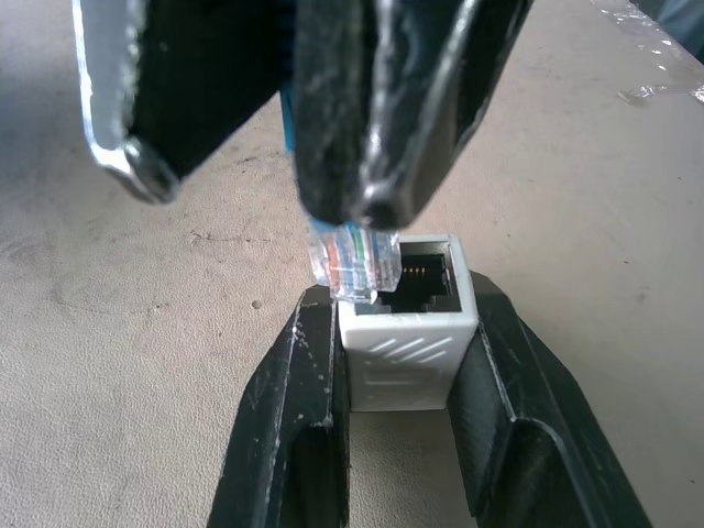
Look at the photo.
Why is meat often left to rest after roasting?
Resting lets the juices settle back through the meat, so less runs out when it is carved.

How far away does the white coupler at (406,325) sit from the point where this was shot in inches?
2.7in.

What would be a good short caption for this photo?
Two grippers bring a network plug and a white socket together.

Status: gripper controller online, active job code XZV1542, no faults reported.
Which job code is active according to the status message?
The active job code is XZV1542.

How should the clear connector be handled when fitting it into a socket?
Line it up straight with the opening and push it in gently, without forcing it at an angle.

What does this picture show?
One dark gripper holds a clear plug on a blue cable just above a white socket block, which is held between another pair of black jaws over a pale surface.

